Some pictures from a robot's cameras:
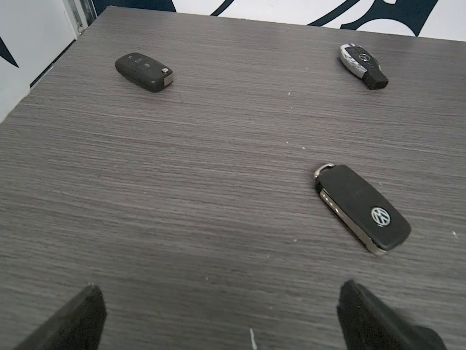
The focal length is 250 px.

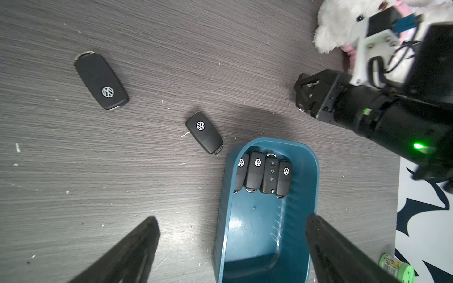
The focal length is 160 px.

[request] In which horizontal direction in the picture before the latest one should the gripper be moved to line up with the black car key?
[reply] right
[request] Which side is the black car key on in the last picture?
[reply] left
